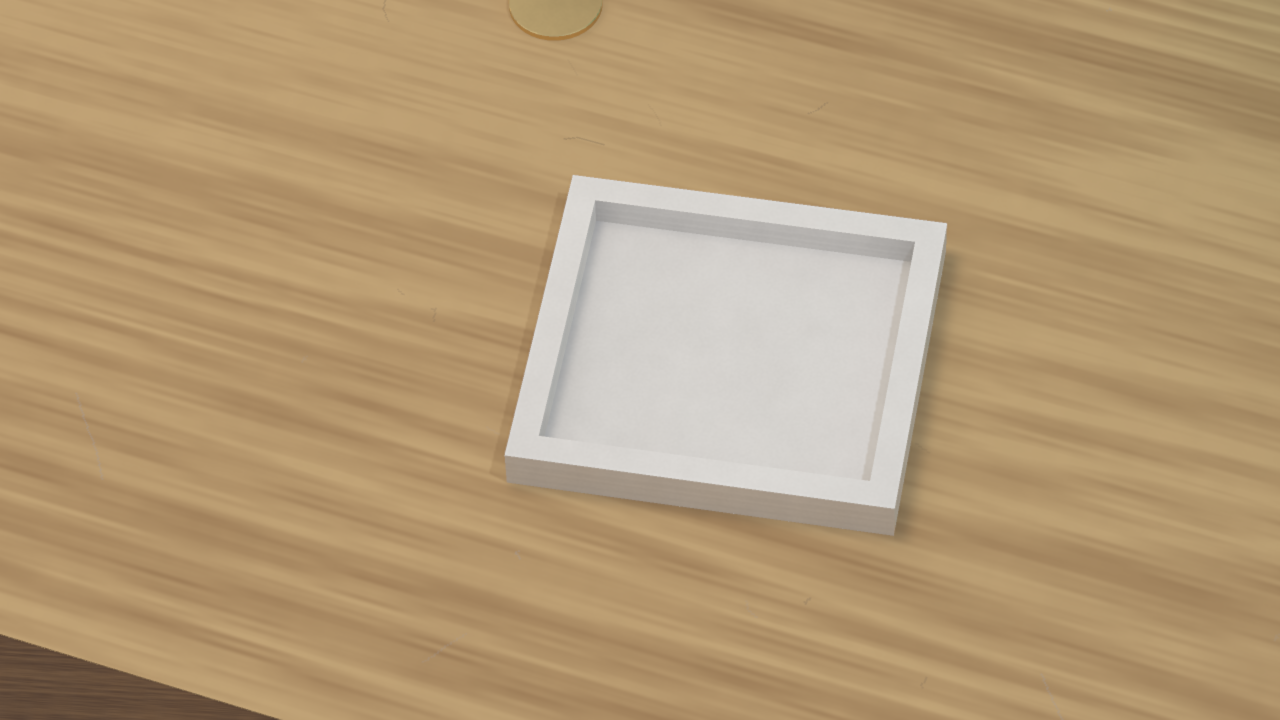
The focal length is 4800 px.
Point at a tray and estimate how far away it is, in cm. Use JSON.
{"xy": [729, 355], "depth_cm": 114.0}
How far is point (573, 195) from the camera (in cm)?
116.0
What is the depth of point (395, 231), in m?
1.169
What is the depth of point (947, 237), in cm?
116.4
